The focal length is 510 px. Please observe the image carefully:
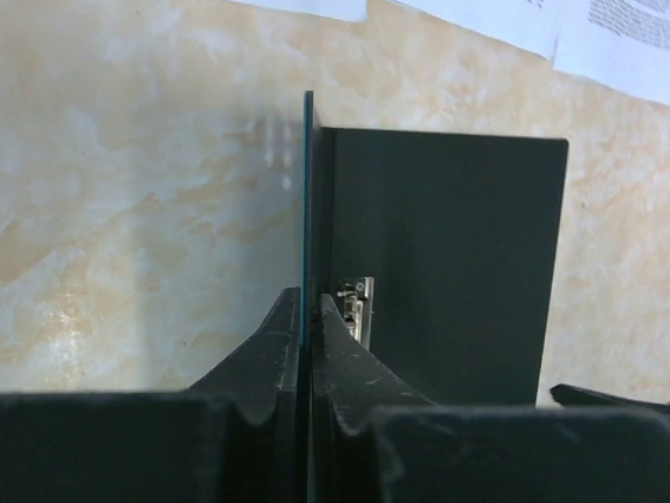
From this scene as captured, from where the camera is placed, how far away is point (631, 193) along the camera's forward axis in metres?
0.517

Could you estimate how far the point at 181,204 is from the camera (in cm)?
29.6

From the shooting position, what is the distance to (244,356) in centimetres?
9.5

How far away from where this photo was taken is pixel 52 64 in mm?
248

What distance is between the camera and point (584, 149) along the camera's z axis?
46.8 cm

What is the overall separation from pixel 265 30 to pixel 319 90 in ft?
0.164

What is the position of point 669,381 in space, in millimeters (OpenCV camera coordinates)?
(396, 154, 629)

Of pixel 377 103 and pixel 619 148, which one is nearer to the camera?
pixel 377 103

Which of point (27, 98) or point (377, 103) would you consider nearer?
point (27, 98)

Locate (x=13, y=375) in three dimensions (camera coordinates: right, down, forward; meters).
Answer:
(-0.176, 0.068, 0.269)

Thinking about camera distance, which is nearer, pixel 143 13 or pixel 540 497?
pixel 540 497

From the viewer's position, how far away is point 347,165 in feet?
1.133

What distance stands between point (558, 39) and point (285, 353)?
1.392 ft

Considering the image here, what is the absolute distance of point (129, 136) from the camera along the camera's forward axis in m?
0.274

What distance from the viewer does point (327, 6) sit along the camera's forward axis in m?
0.316

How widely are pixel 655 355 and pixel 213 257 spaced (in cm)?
53.7

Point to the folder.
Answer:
(440,252)

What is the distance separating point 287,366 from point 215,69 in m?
0.244
